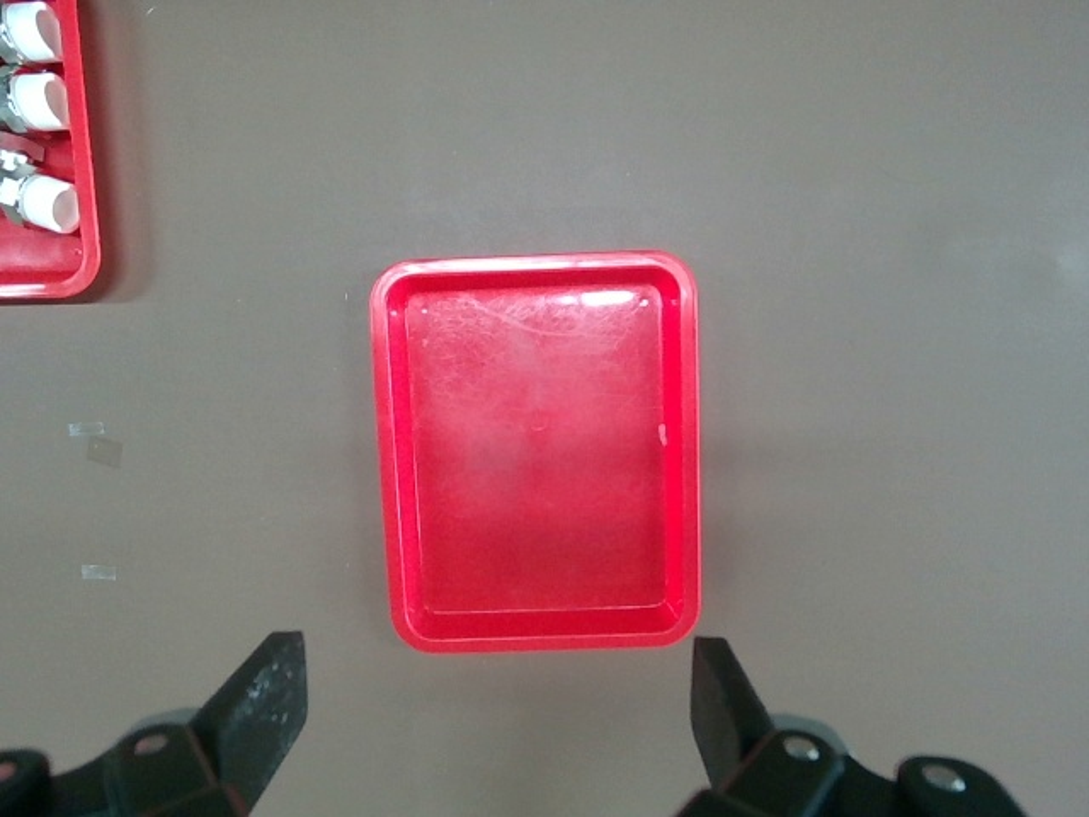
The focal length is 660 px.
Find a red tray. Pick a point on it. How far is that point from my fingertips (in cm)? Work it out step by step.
Where the fingertips would meet: pixel (505, 651), depth ≈ 16.4 cm
Red tray: pixel (535, 378), depth ≈ 56.8 cm
Ahead = object depth - fingertip depth = 56.8 - 16.4 = 40.4 cm
Right of the fingertips ≈ -0.1 cm
Down from the fingertips ≈ -8.8 cm
Distance = √(ahead² + right² + down²) = √(40.4² + (-0.1)² + (-8.8)²) = 41.3 cm
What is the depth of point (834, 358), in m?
0.56
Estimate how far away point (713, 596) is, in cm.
58.8
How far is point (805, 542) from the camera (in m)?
0.58
